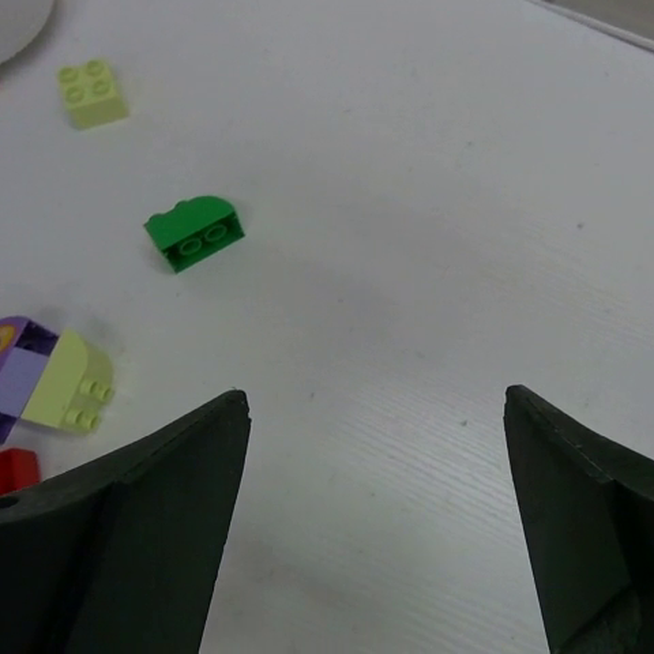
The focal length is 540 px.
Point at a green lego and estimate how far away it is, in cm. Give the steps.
Position in the image: (199, 225)
Endpoints: (159, 248), (233, 207)
Span in pixels = sqrt((233 - 159)^2 + (248 - 207)^2) = 85 px
Real span: about 4.6 cm
Distance from the camera = focal length * real span / span in pixels = 540 * 4.6 / 85 = 29.2 cm
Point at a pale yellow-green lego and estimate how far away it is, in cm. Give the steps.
Position in the image: (94, 102)
Endpoints: (63, 102), (116, 85)
Span in pixels = sqrt((116 - 63)^2 + (102 - 85)^2) = 56 px
Real span: about 3.3 cm
Distance from the camera = focal length * real span / span in pixels = 540 * 3.3 / 56 = 31.8 cm
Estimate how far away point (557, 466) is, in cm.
10.0
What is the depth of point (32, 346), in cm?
27.8
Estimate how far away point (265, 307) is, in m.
0.32
